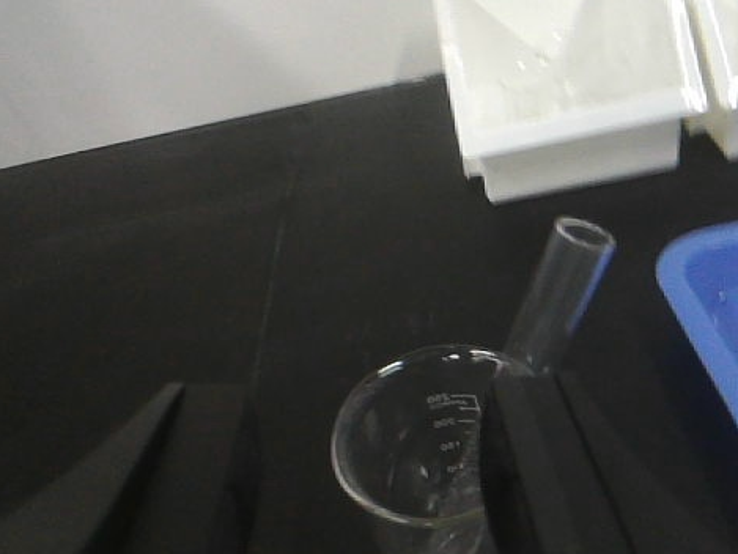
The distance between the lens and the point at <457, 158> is 601 mm.
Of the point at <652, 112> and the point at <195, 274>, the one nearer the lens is the point at <652, 112>.
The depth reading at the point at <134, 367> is 494 mm.
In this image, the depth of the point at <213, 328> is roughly 506 mm.
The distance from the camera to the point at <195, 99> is 774 mm.
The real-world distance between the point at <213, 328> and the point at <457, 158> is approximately 233 mm.
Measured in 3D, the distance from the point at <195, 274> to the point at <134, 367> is 95 mm.
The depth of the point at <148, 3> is 719 mm.
